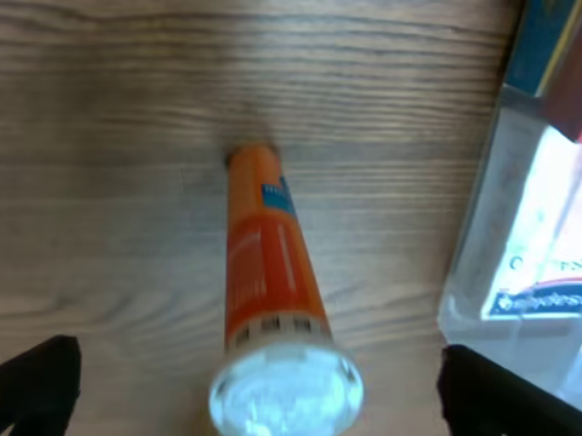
From the camera's point of view, which is nearer: the spot at (295, 292) or the spot at (197, 342)? the spot at (295, 292)
From the camera's point of view, which is nearer: the spot at (57, 221) or the spot at (239, 313)? the spot at (239, 313)
From the camera's point of view, which is nearer: the spot at (96, 382) or the spot at (514, 259)? the spot at (514, 259)
What's the 3D distance the spot at (197, 342) to the spot at (295, 292)? approximately 7 inches
From this vantage point, how far off is the spot at (552, 114)? approximately 6 inches
